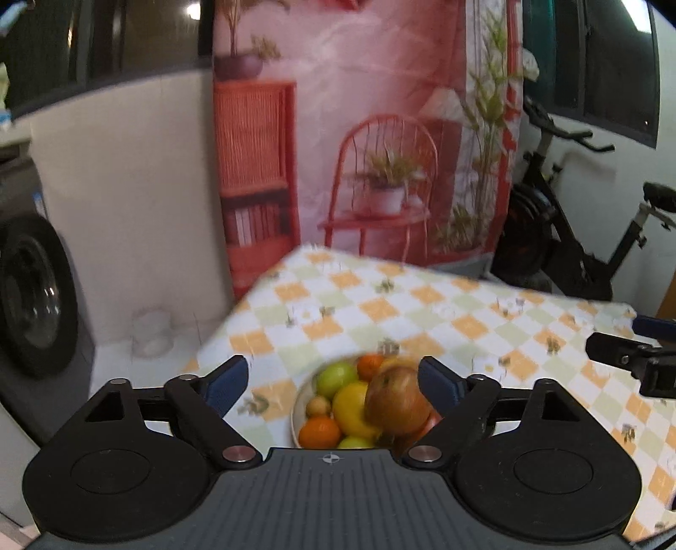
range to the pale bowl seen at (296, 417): 324 millimeters
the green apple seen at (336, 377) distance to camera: 343 millimeters
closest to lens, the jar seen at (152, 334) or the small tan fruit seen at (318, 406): the small tan fruit
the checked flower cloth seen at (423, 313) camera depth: 525 millimeters
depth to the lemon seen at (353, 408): 292 millimeters
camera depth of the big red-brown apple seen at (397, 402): 246 millimeters
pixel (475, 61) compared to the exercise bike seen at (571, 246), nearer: pixel (475, 61)
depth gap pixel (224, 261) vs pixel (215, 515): 1130 millimeters
